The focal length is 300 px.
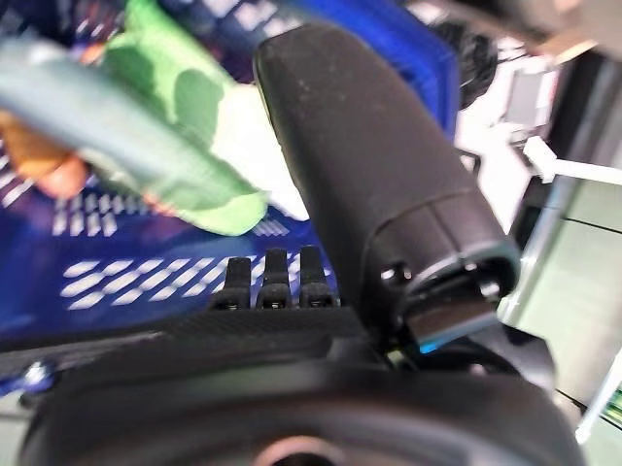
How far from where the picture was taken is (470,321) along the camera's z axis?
5.5 centimetres

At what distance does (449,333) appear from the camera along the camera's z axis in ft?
0.180

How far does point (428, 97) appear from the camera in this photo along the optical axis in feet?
0.971

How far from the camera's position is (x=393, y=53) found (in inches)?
10.09

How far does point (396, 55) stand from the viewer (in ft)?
0.847

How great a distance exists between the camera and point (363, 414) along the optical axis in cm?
4.5

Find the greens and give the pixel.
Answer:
(166,127)
